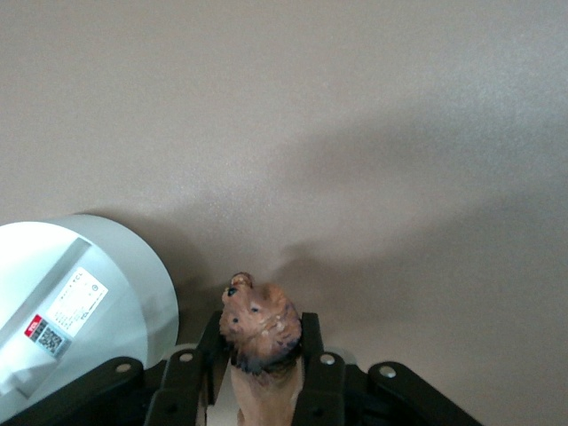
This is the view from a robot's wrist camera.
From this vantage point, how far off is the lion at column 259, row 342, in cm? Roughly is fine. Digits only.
13
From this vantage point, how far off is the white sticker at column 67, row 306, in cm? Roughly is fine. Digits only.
18
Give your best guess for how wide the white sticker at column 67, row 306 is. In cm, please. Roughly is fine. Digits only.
2
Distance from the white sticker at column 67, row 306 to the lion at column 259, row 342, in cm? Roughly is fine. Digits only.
12
